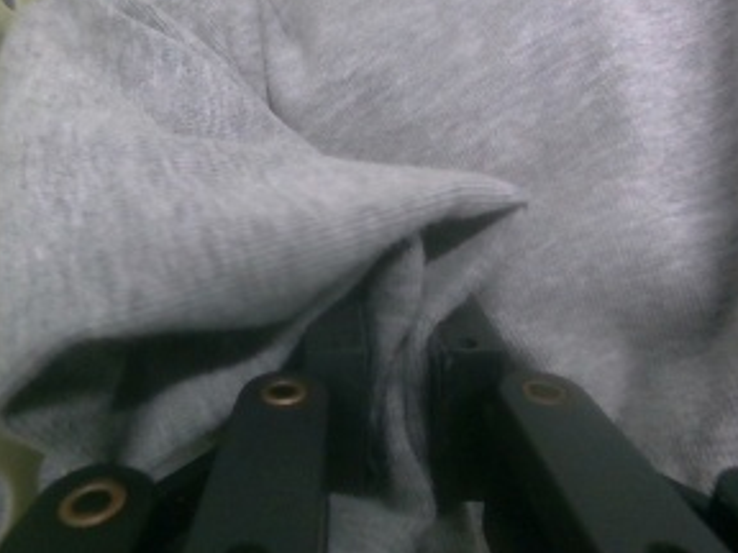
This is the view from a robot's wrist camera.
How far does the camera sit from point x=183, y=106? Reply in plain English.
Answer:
Looks like 9.0 centimeters.
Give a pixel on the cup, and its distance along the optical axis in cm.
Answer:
I don't see any cup in this image.
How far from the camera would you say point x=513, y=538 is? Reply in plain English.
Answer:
7.0 centimeters.
